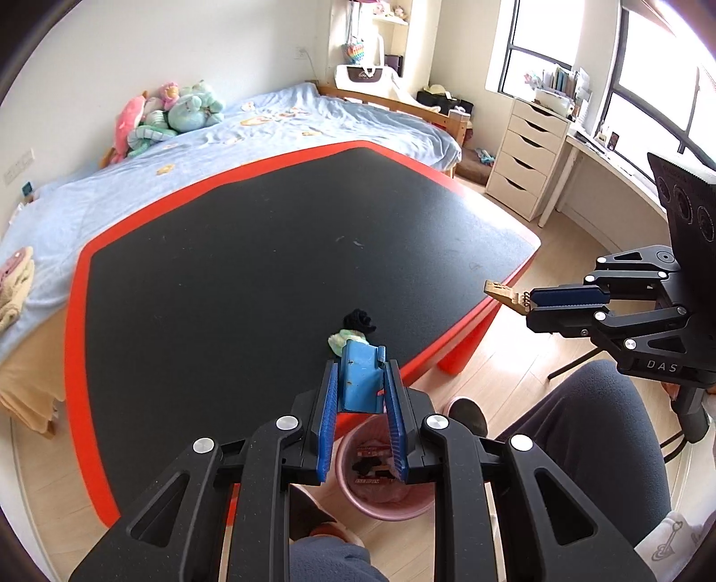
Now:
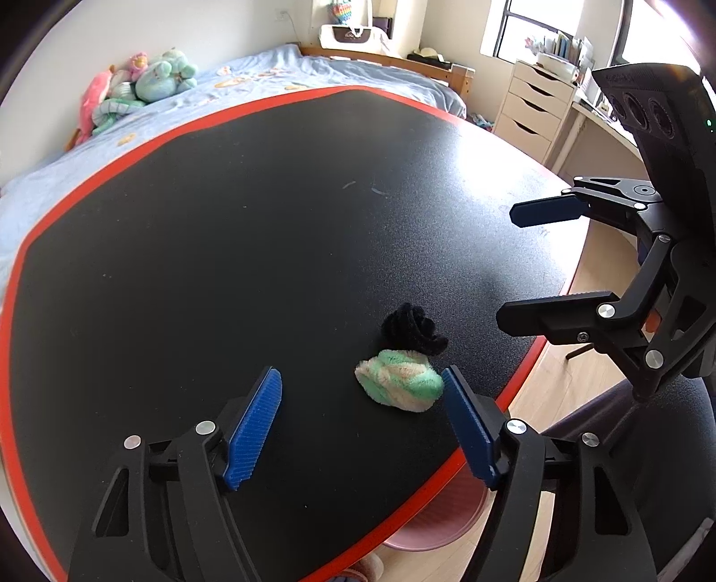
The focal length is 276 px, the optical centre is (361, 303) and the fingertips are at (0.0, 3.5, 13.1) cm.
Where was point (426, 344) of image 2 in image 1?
[364, 328]
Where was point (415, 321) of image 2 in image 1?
[359, 317]
